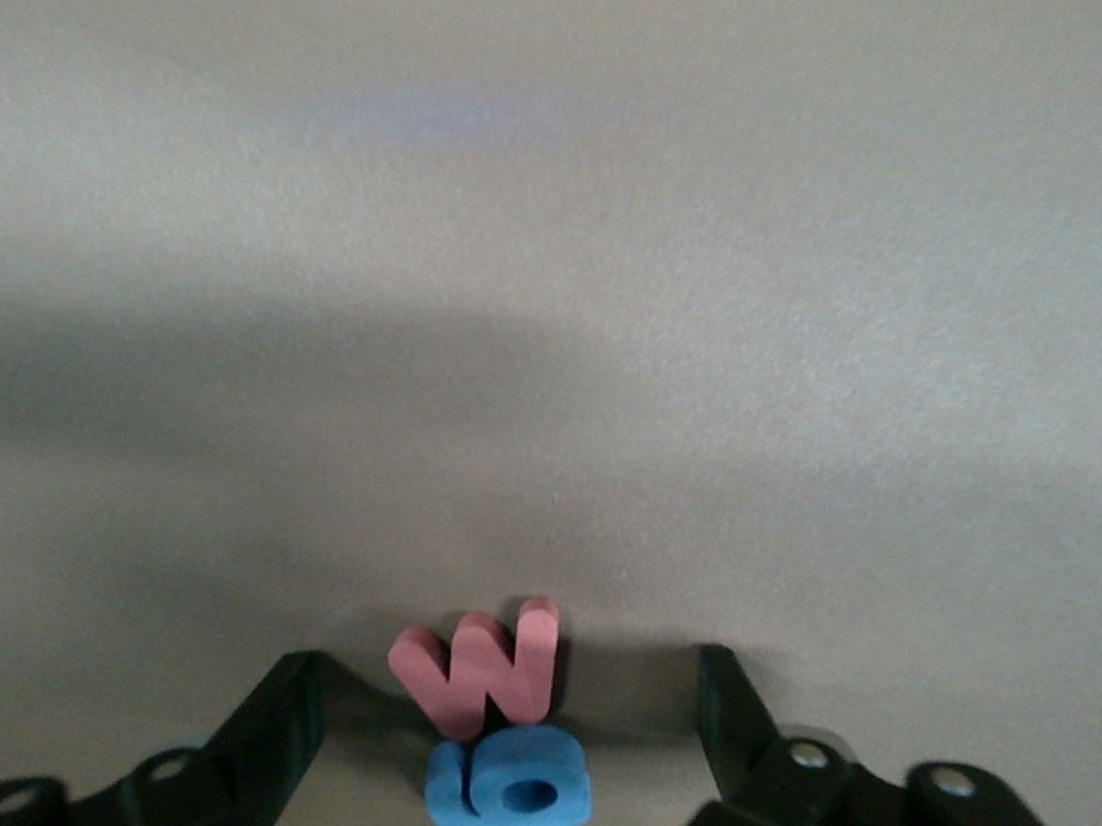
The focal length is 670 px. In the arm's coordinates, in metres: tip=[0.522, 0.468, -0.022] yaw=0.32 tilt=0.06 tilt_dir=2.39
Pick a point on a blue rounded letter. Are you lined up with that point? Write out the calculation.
Blue rounded letter: at (510, 785)
Where the gripper would land: (511, 658)
Gap right in the image ≈ 0.002 m
Gap up in the image ≈ -0.017 m
Image right, in the arm's axes = (cos(yaw), sin(yaw)) = (cos(0.32), sin(0.32)) = (0.949, 0.315)
Image up, in the arm's axes = (-sin(yaw), cos(yaw)) = (-0.315, 0.949)
Move = gap right · image right + gap up · image up = 0.002 · (0.949, 0.315) + (-0.017) · (-0.315, 0.949) = (0.007, -0.016) m
Target = tip + move = (0.522, 0.468) + (0.007, -0.016) = (0.529, 0.452) m
Distance to move = √(0.007² + (-0.016)²) = 0.017 m
Lined up (within 0.02 m)? 0.017 < 0.02, so yes
